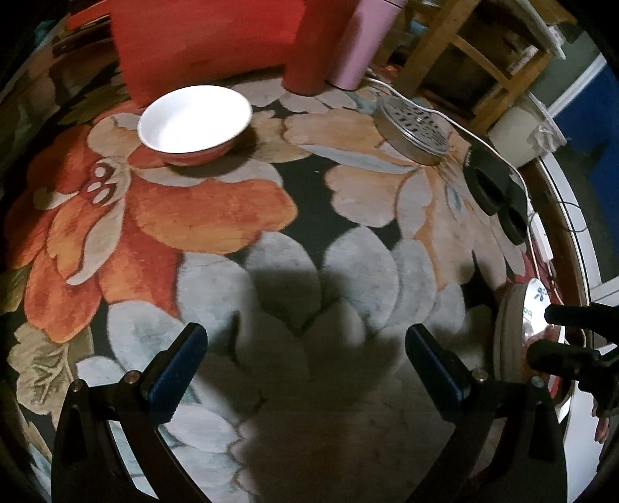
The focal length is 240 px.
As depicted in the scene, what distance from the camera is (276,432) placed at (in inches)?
5.93

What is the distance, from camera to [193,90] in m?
0.187

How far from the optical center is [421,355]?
0.292 ft

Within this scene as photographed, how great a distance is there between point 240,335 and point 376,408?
0.452ft

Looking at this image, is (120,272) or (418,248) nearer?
(120,272)

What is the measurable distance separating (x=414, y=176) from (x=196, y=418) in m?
0.374

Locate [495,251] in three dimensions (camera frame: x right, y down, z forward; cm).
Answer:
(31.7, -1.1, 31.5)

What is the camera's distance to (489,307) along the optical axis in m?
0.266

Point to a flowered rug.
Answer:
(217, 217)

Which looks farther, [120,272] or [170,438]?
[120,272]

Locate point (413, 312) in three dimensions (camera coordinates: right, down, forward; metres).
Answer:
(0.107, 0.056, 0.224)

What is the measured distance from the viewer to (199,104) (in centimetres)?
20.0

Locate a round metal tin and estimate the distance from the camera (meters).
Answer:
(415, 130), 0.290 meters

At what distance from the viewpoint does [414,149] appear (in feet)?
0.969

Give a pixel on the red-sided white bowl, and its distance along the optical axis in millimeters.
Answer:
[194, 116], 204 millimeters

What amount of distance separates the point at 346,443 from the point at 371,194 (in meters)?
0.259

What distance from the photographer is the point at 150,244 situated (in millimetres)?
172

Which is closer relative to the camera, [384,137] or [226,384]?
[226,384]

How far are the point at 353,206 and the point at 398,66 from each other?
62.2 cm

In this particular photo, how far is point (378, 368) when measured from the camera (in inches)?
7.61
